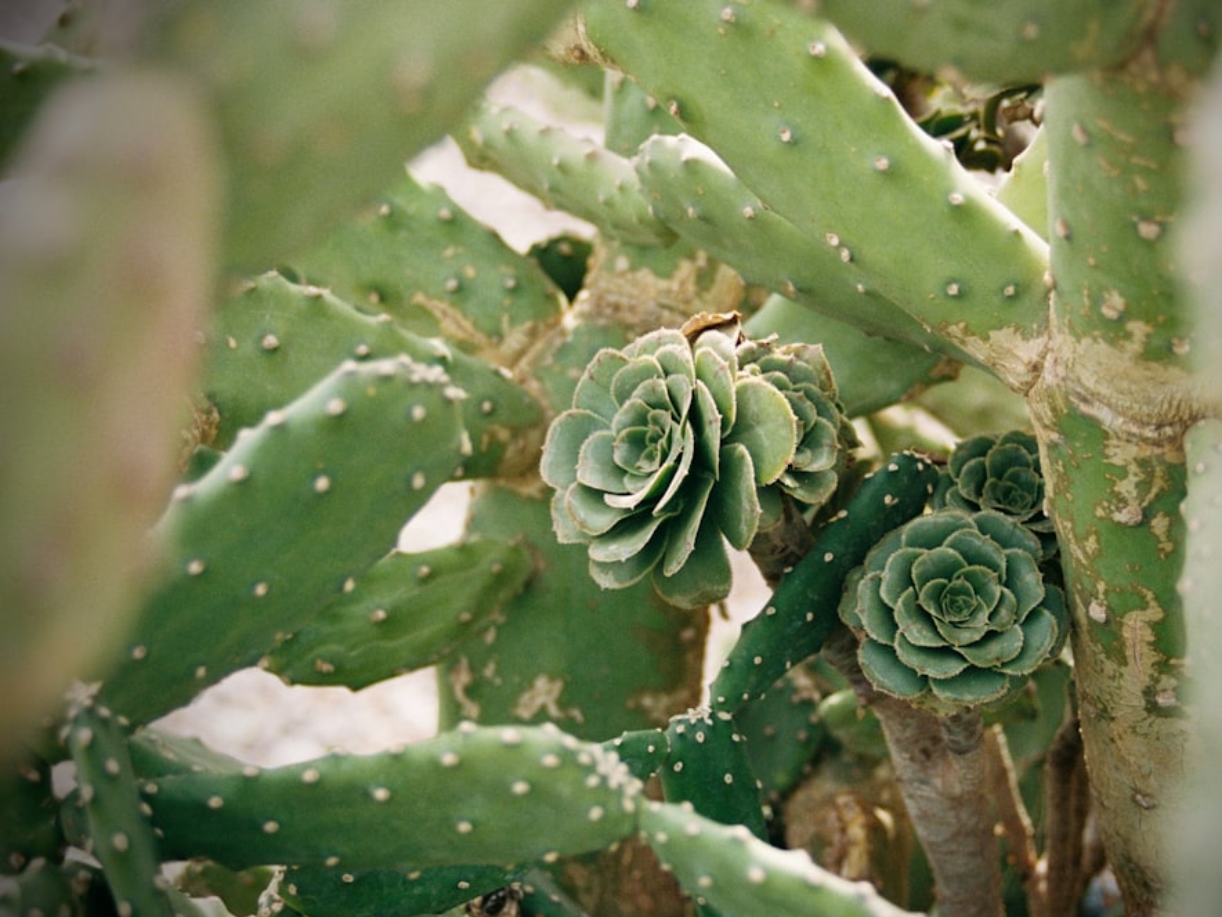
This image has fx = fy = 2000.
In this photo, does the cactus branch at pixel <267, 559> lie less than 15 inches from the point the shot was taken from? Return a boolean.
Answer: False
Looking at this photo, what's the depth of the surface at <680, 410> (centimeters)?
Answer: ~102.9 centimeters
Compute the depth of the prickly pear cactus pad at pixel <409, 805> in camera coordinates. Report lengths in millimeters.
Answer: ~893 millimeters
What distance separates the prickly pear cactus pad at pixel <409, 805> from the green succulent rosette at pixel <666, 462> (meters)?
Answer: ~0.225 meters
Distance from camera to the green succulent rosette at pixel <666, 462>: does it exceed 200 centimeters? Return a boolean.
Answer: False
